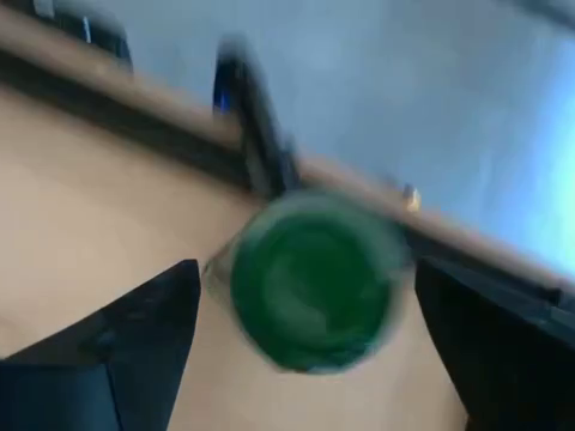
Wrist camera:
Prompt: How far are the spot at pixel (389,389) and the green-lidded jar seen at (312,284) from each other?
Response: 143 mm

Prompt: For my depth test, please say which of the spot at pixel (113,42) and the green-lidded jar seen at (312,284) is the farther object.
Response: The spot at pixel (113,42)

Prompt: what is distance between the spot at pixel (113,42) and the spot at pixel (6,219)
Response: 104 mm

